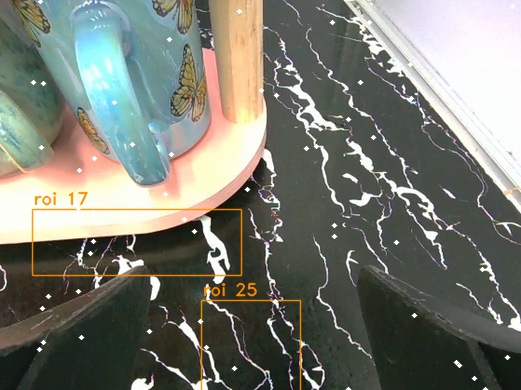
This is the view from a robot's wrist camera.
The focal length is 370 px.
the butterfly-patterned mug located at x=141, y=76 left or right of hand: Left
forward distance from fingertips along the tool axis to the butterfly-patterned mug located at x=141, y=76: 87 mm
